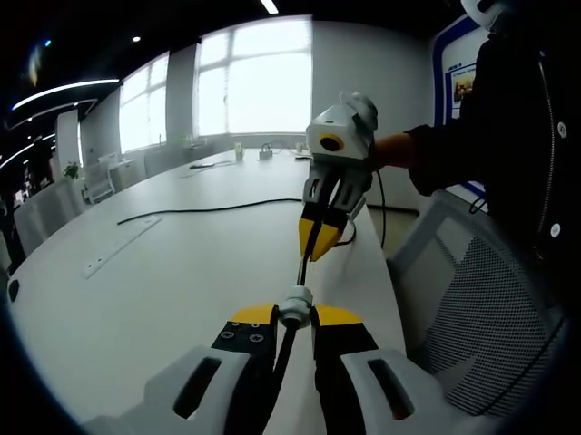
Query: Who's farther from the camera here, the surface at (277,115) or the surface at (261,335)?
Result: The surface at (277,115)
Query: Estimate depth: the surface at (367,188).
Result: 23 cm
Query: Say which is more distant from the camera: the surface at (438,202) or the surface at (413,77).
Result: The surface at (413,77)
Query: Say the depth of the surface at (395,215).
Result: 229 cm
Query: what's the real distance the surface at (277,115) to the surface at (395,215)
Result: 199 cm
Query: how far away is the surface at (271,130) from the camera in this shot
Result: 226 cm
Query: Distance between the surface at (413,77) and the surface at (261,335) please
Result: 265 cm
